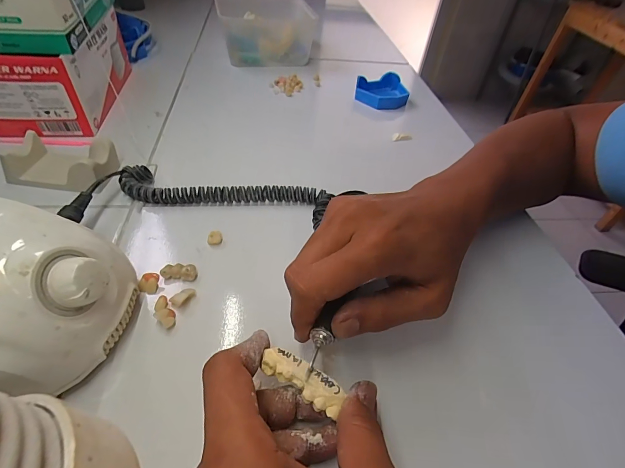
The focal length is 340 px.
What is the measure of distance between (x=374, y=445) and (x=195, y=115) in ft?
1.94

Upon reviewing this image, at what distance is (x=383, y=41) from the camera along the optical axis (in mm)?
1008

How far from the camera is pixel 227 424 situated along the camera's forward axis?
0.458 feet

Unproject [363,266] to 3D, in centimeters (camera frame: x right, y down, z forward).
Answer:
(2.8, 1.8, 18.8)

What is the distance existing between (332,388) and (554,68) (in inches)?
92.35

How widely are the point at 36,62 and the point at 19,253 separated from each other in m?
0.25

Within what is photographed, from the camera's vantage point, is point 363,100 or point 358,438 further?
point 363,100

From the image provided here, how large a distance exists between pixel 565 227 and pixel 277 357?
0.57 m

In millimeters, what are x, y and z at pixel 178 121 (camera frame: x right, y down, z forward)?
(-239, -201, 601)

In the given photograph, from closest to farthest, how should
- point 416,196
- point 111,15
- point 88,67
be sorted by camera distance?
point 416,196, point 88,67, point 111,15

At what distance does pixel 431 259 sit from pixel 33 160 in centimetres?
37.7

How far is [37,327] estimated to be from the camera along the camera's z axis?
17.8 centimetres

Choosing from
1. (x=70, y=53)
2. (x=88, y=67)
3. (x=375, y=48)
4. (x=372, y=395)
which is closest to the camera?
(x=372, y=395)

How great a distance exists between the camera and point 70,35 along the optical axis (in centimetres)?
32.9

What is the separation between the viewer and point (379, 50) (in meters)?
1.03

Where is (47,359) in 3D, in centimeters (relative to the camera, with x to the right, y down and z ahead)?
(-14.5, 6.9, 18.5)

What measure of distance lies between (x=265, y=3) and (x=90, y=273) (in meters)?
0.62

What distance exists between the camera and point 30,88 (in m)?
0.34

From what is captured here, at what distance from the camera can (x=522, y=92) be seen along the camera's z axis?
1.80 metres

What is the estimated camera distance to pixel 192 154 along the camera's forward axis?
640 millimetres

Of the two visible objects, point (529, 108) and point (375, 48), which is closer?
point (375, 48)

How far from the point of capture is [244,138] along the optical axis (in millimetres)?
637

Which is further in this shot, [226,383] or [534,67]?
[534,67]
